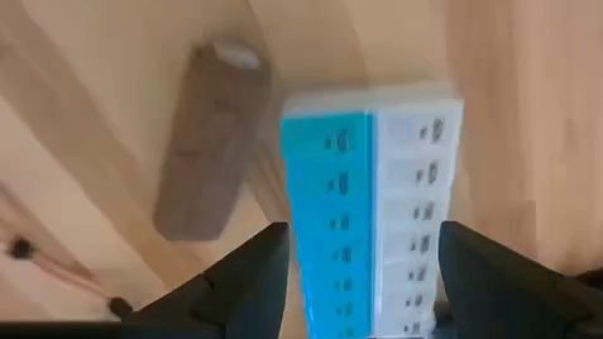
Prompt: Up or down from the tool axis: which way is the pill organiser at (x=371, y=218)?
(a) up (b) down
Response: (b)

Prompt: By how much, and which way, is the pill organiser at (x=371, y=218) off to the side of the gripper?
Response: 1.6 centimeters to the right

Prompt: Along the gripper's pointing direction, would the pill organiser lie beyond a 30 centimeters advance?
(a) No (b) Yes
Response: (a)

